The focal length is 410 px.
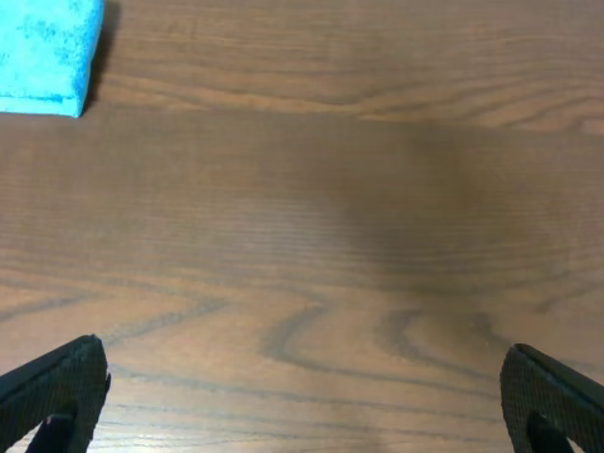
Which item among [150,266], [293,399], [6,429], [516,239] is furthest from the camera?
[516,239]

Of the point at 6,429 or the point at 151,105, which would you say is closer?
the point at 6,429

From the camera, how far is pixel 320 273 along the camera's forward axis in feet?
1.113

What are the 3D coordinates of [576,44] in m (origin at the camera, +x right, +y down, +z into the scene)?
(0.297, -0.197, 0.437)

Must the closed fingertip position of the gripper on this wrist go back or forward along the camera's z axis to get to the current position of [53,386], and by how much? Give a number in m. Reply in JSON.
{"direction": "back", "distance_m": 0.019}

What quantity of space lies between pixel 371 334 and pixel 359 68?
0.258 meters

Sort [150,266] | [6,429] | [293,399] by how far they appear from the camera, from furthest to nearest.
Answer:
[150,266] > [293,399] > [6,429]

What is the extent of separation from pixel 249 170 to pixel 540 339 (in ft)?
0.927

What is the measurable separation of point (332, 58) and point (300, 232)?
188 millimetres

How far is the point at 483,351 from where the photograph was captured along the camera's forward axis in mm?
327

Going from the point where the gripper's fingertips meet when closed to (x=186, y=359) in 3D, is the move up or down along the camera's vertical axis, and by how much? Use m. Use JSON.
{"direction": "down", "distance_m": 0.067}

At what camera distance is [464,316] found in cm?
33.5

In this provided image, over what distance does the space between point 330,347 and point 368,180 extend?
0.150 metres

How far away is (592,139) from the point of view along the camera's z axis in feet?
1.308

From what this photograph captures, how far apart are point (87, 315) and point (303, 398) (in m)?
0.180

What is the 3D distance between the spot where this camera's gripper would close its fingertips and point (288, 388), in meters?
0.232

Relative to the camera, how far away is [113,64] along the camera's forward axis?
0.393 meters

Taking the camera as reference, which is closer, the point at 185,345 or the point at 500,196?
the point at 185,345

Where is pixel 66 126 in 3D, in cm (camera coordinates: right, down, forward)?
(-21.5, -9.1, 36.8)

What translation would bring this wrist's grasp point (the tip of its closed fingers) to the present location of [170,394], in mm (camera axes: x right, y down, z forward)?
(-97, 91, 208)

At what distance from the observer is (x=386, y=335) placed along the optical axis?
326mm

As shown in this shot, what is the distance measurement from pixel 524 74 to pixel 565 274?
8.27 inches

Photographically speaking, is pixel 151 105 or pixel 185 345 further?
pixel 151 105

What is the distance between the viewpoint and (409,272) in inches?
13.55

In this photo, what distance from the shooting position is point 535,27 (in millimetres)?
441

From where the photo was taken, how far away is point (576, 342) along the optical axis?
0.334 metres

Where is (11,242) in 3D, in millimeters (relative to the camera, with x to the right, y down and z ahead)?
(-238, 13, 332)
